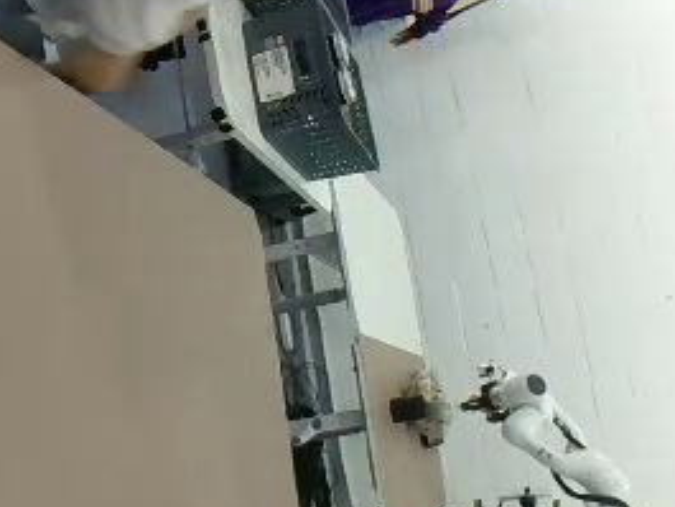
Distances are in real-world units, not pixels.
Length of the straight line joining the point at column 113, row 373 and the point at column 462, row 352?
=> My estimate is 421.2 cm.
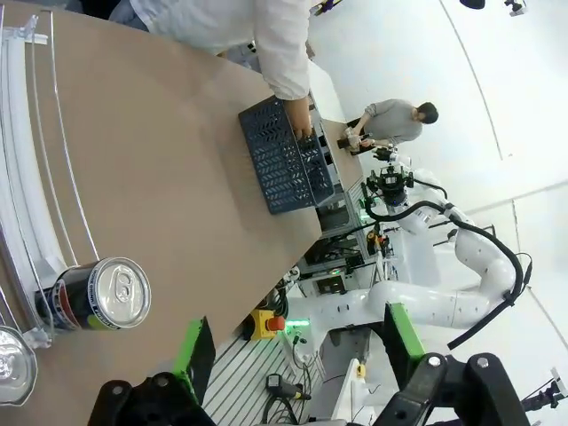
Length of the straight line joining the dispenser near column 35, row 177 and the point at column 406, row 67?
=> My estimate is 471.8 cm.
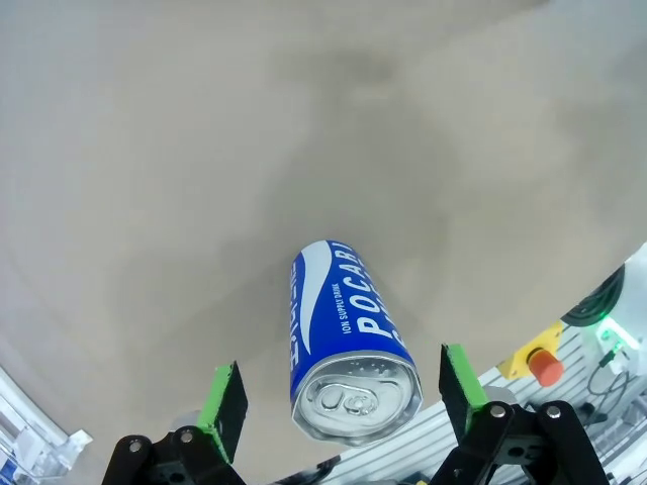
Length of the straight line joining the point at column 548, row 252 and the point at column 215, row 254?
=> My estimate is 26.4 cm.
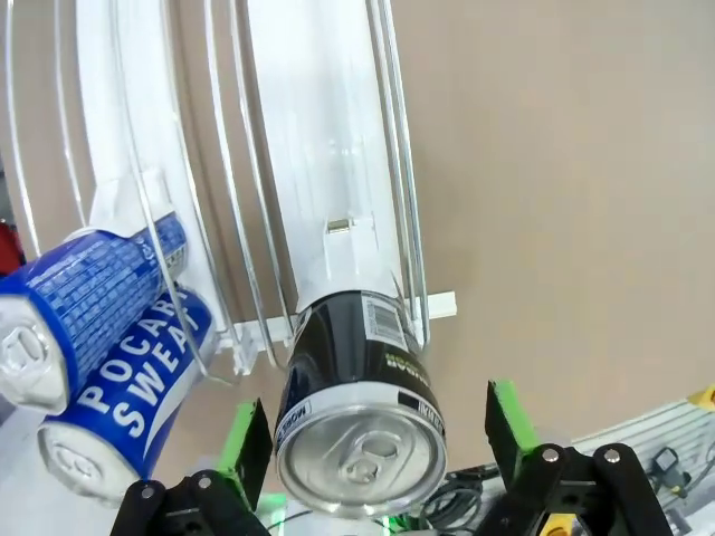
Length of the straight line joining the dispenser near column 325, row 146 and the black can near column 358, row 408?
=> My estimate is 15.6 cm.
